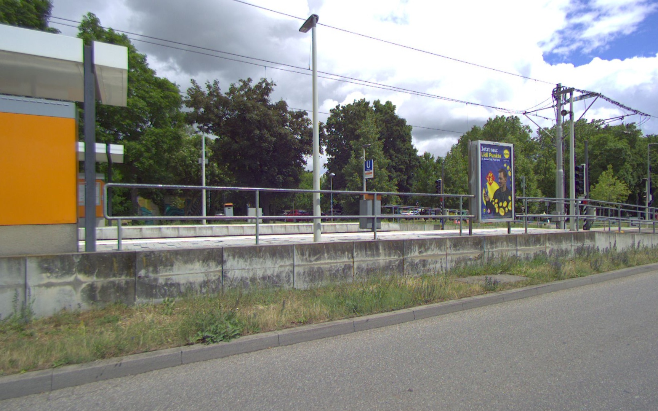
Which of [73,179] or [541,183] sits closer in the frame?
[73,179]

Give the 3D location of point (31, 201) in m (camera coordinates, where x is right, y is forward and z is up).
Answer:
(-3.79, 4.79, 0.05)

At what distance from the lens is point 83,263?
16.2ft

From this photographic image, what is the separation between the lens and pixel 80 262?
16.1ft

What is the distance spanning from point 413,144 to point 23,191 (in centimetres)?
3468

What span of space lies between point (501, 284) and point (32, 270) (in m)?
7.10

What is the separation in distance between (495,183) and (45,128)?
29.0ft

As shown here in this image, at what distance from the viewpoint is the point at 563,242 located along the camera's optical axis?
10.3 m

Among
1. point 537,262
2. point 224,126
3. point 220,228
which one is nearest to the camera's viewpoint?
point 537,262

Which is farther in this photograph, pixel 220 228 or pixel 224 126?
pixel 224 126

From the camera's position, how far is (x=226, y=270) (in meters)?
5.77

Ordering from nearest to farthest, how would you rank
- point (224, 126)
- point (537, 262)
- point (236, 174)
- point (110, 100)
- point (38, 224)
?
point (38, 224), point (110, 100), point (537, 262), point (224, 126), point (236, 174)

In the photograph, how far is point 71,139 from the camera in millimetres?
5080

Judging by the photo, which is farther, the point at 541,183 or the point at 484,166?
the point at 541,183

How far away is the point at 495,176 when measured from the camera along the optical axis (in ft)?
30.1

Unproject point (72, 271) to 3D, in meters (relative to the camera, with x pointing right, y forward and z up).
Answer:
(-3.32, 4.87, -0.82)

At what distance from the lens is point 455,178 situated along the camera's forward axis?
34.2m

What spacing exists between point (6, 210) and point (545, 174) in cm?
6997

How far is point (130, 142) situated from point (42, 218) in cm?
1712

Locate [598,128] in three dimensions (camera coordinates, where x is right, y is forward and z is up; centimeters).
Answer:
(4658, 6483, 1281)

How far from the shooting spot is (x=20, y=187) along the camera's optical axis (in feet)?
15.5

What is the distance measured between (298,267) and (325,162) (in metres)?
32.9

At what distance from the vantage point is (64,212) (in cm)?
496
